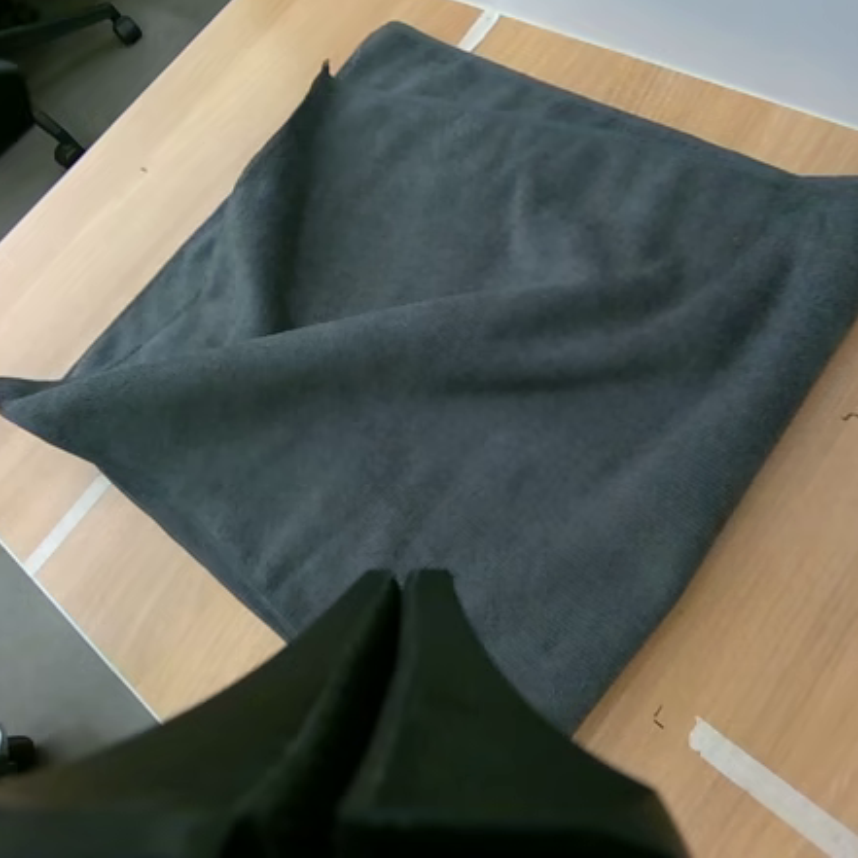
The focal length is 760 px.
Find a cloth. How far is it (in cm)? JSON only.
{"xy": [495, 331], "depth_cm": 37.7}
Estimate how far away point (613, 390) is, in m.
0.366
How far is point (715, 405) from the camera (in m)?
0.351
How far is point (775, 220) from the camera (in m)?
0.379
